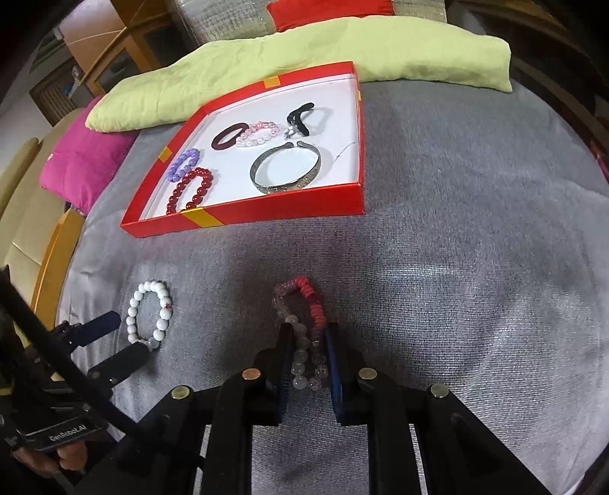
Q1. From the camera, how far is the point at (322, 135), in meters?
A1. 0.197 m.

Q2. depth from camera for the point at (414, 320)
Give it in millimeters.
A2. 114 mm.

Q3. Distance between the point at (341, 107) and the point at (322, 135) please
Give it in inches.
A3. 2.4 in.

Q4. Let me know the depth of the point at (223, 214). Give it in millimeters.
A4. 164 mm.

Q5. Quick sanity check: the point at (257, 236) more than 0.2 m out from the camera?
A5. Nope.

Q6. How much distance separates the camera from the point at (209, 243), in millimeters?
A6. 178 mm.

